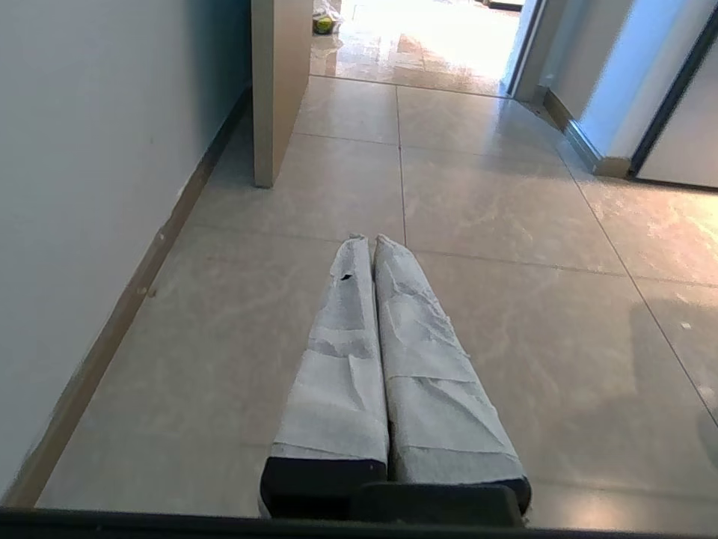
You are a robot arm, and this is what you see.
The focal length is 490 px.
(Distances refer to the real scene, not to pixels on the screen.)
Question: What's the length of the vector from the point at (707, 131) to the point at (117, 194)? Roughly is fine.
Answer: ~1.8 meters

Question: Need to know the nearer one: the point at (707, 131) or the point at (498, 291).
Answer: the point at (498, 291)

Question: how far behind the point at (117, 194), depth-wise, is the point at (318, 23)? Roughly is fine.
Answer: ~1.8 meters

